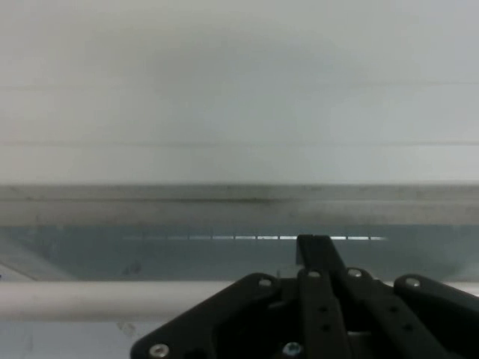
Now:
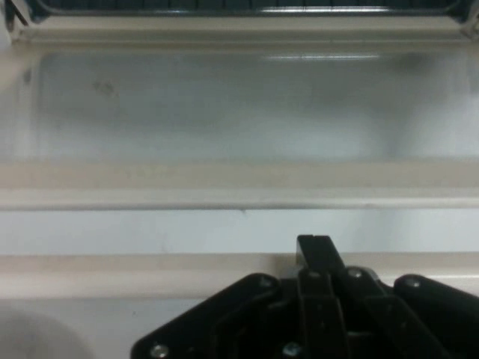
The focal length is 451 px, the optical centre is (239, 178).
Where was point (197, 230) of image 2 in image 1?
out of view
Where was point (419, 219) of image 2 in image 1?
out of view
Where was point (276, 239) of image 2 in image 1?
out of view
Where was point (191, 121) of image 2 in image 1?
out of view
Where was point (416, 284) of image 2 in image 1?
on the gripper
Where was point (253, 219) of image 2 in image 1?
out of view
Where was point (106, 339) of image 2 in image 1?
out of view
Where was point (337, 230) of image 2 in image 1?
out of view
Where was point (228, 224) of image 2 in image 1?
out of view
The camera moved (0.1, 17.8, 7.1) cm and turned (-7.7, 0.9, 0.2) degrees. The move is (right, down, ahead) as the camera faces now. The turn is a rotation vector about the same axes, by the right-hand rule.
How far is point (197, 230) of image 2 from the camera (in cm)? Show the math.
In image 1: out of view, so can't triangulate
Depth ~ 37.8 cm
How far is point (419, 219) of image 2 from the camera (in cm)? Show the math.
In image 1: out of view, so can't triangulate
Depth ~ 38.7 cm
